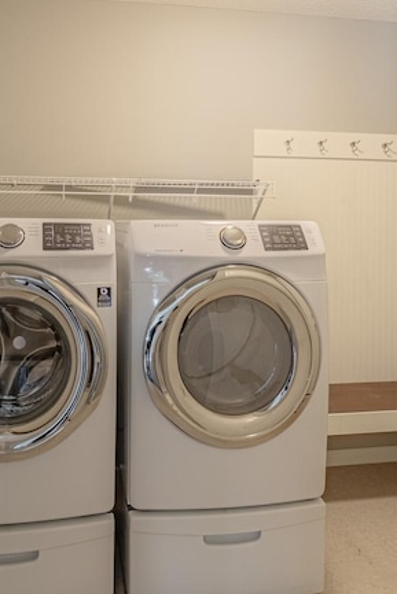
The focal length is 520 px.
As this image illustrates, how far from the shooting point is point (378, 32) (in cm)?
280

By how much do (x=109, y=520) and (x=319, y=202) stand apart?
5.98 feet

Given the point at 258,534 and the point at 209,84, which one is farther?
the point at 209,84

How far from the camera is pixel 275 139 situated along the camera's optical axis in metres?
2.70

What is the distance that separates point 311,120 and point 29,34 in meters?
1.51

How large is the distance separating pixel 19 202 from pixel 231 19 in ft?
4.72

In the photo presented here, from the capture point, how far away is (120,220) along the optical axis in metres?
2.50

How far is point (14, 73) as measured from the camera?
7.51ft

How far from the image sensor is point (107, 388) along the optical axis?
1.69 meters

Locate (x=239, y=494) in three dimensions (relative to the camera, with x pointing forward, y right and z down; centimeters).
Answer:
(184, 12, 63)

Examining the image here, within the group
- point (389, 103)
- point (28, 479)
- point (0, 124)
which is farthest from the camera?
point (389, 103)

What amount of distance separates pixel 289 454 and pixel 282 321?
0.45 metres

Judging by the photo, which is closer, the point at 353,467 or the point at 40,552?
the point at 40,552

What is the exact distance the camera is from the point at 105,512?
1773 millimetres

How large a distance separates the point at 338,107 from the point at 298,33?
1.47ft

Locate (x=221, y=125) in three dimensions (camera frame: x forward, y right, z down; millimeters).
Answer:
(2616, 113, -901)

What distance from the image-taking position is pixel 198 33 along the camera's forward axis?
251 centimetres

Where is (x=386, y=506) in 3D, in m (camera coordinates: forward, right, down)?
(2.72, 0.86, 0.95)

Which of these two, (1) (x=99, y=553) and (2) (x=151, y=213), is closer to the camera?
(1) (x=99, y=553)

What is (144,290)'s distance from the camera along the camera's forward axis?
170 cm

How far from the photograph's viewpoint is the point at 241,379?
1.87 metres

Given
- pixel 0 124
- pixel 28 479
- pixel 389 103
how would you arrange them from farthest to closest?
pixel 389 103 → pixel 0 124 → pixel 28 479

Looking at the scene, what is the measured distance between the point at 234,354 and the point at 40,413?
67cm
